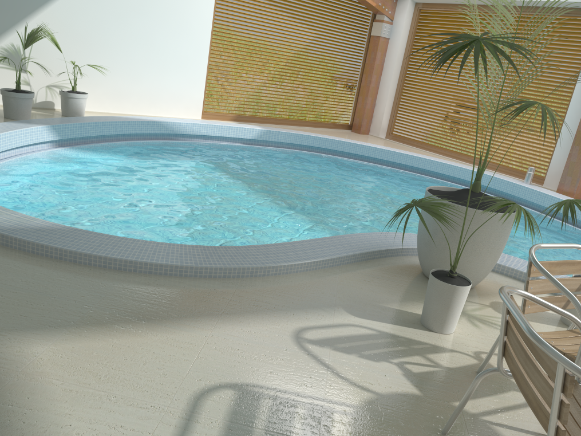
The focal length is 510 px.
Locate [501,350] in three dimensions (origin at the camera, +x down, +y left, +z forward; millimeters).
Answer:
(523, -830, 1999)

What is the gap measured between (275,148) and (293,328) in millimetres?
7131

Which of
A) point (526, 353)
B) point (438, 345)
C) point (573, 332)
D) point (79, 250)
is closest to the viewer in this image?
point (526, 353)

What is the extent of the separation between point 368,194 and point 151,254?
459 cm

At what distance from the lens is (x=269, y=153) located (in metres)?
9.08

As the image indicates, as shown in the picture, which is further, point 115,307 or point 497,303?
point 497,303

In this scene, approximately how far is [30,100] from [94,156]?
1206 millimetres

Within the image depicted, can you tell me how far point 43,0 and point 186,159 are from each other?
3.14 m

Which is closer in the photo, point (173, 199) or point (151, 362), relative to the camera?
point (151, 362)

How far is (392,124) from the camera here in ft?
38.7

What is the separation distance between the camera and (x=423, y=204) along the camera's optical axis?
2884 mm

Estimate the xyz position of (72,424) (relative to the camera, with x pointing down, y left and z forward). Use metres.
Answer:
(0.75, 0.80, 1.86)

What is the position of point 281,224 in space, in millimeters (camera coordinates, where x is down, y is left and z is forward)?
(66, 96, 5331)

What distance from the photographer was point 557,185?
344 inches

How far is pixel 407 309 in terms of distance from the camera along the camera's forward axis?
327cm

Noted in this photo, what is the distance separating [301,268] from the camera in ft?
11.6

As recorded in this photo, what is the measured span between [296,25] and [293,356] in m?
9.52

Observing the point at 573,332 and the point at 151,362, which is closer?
the point at 151,362

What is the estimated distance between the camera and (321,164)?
8.93m

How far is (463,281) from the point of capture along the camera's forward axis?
3.02 metres

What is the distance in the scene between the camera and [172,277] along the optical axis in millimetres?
3141

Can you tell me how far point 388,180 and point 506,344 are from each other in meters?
6.73

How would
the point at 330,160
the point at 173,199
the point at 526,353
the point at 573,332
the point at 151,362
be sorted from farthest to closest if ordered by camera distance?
1. the point at 330,160
2. the point at 173,199
3. the point at 573,332
4. the point at 151,362
5. the point at 526,353
